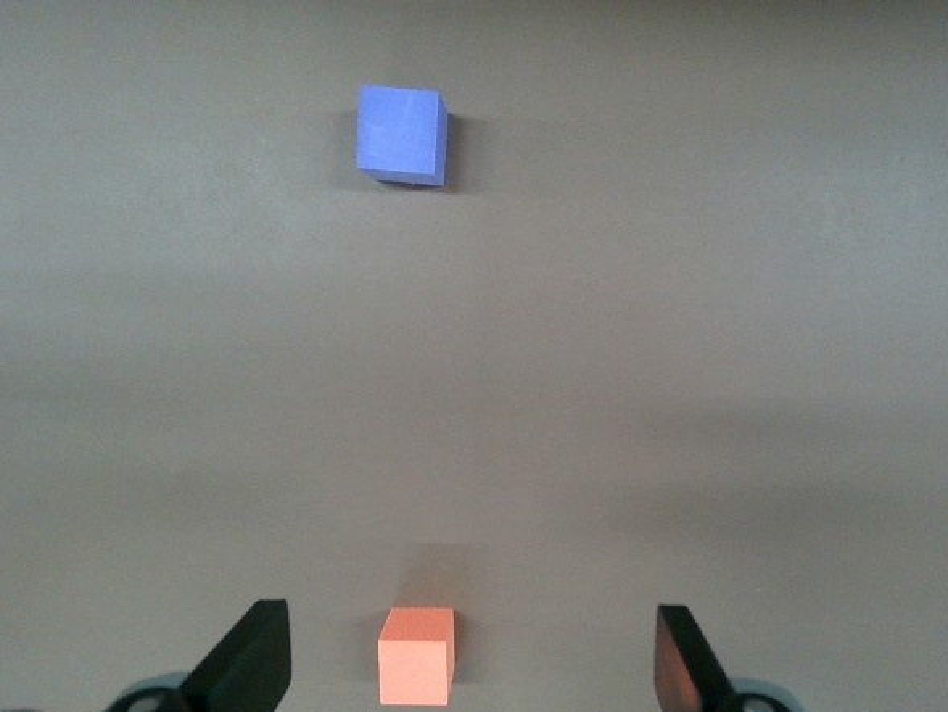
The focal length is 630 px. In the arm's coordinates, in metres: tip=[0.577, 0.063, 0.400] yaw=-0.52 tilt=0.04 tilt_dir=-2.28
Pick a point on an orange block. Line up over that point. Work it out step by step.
Orange block: pixel (416, 640)
Where the gripper would land: (505, 387)
Offset right in the image: about -0.082 m
Offset up in the image: about -0.217 m
Image right, in the arm's axes = (cos(yaw), sin(yaw)) = (cos(-0.52), sin(-0.52)) = (0.868, -0.497)
Image up, in the arm's axes = (-sin(yaw), cos(yaw)) = (0.497, 0.868)
Move = offset right * image right + offset up * image up = -0.082 * (0.868, -0.497) + (-0.217) * (0.497, 0.868) = (-0.179, -0.148) m
Target = tip + move = (0.577, 0.063) + (-0.179, -0.148) = (0.398, -0.085) m
Length of the move = sqrt((-0.179)^2 + (-0.148)^2) = 0.232 m
Lined up before the move (within 0.02 m)? 0.232 >= 0.02, so no
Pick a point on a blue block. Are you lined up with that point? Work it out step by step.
Blue block: pixel (403, 121)
Where the gripper would land: (505, 387)
Offset right in the image: about -0.072 m
Offset up in the image: about 0.215 m
Image right, in the arm's axes = (cos(yaw), sin(yaw)) = (cos(-0.52), sin(-0.52)) = (0.868, -0.497)
Image up, in the arm's axes = (-sin(yaw), cos(yaw)) = (0.497, 0.868)
Move = offset right * image right + offset up * image up = -0.072 * (0.868, -0.497) + 0.215 * (0.497, 0.868) = (0.044, 0.222) m
Target = tip + move = (0.577, 0.063) + (0.044, 0.222) = (0.621, 0.285) m
Length of the move = sqrt(0.044^2 + 0.222^2) = 0.226 m
Lined up (within 0.02 m)? 0.226 >= 0.02, so no
